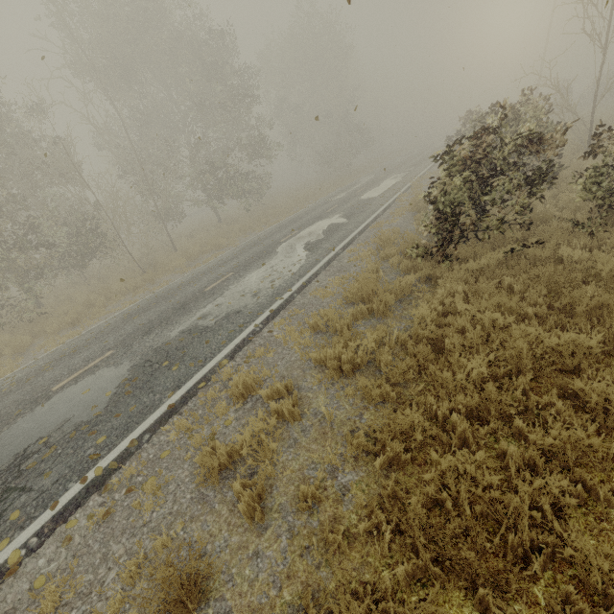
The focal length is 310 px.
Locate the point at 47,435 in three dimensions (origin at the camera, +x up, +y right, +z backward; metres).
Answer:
(-2.33, -4.73, -5.59)

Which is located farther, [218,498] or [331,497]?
[218,498]

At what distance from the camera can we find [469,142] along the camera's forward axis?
267 inches

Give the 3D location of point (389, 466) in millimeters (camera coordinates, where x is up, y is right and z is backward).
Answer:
(-1938, 995, -3725)

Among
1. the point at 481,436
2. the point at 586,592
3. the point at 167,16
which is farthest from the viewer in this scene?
the point at 167,16

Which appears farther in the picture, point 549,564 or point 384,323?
point 384,323

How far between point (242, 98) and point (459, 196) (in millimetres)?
20372

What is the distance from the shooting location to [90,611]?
10.1ft

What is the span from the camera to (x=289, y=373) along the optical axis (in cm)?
566

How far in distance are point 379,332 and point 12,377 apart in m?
10.1

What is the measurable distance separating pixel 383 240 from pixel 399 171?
19.0m

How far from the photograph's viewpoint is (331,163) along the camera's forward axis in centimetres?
3491

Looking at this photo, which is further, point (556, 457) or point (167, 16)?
point (167, 16)

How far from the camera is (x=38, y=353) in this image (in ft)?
34.7

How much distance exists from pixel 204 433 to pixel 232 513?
1.56 metres

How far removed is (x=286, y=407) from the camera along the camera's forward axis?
14.5ft

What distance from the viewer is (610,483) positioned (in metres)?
3.01

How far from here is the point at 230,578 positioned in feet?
9.85

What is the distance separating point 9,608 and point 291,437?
3.46 meters

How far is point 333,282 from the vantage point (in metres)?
8.70

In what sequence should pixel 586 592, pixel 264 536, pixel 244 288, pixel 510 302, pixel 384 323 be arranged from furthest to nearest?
pixel 244 288 > pixel 384 323 > pixel 510 302 > pixel 264 536 > pixel 586 592

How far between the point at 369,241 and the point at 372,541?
32.4ft

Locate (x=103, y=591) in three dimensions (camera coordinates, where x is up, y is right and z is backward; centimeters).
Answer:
(-296, -212, -320)
